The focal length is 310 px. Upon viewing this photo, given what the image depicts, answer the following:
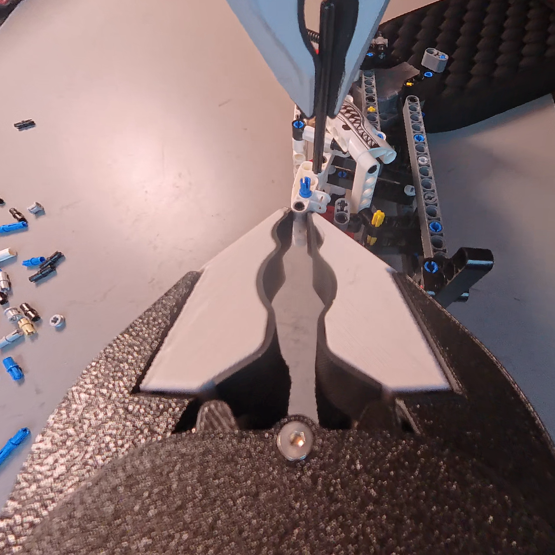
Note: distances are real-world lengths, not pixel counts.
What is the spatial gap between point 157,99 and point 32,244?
0.162 metres

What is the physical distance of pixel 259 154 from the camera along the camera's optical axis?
24.4 cm

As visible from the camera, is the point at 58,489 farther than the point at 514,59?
No

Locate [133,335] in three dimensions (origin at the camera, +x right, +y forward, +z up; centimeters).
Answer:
(-3.4, 8.1, -1.3)

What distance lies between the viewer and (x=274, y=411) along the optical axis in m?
0.182

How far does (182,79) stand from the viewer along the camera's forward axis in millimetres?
290

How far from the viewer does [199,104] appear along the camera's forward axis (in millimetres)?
274

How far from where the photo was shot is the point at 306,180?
0.133 metres

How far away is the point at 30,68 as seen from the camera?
13.31 inches

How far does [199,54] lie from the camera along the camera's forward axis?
0.980ft

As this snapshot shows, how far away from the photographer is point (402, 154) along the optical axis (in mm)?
162

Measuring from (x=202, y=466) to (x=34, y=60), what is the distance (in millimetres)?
469

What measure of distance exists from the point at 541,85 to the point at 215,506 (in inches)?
12.25

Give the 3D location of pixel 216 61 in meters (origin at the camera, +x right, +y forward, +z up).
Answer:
(-0.058, 0.291, 0.215)

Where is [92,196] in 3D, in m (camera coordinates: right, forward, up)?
(-0.147, 0.260, 0.068)

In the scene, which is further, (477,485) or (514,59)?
(514,59)

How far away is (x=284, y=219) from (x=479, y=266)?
0.233 ft

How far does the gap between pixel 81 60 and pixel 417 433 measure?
440mm

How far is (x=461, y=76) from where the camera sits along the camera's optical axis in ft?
0.678

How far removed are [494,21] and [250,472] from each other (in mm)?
346
